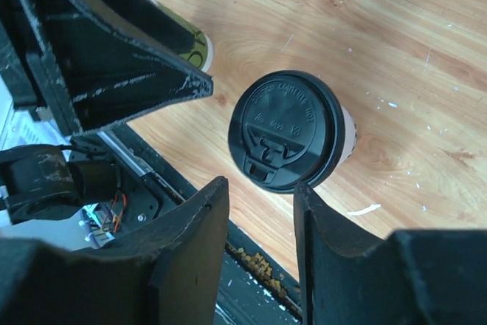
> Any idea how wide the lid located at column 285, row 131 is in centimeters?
8.5
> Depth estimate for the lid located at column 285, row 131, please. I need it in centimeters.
22.0
